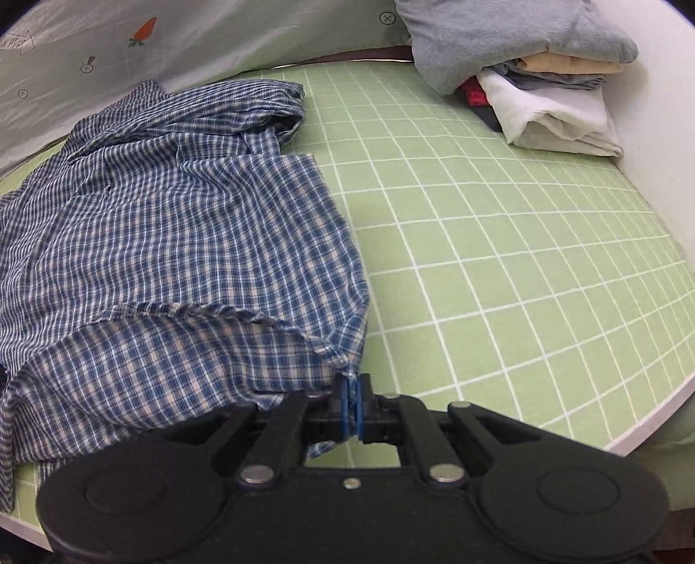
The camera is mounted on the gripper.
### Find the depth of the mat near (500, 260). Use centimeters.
25.4cm

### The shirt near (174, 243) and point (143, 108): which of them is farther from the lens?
point (143, 108)

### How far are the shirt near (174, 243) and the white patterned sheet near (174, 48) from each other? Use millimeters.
452mm

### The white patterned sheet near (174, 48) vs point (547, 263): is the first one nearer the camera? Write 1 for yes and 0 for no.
0

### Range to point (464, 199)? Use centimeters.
29.3cm

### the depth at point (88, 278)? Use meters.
0.221m

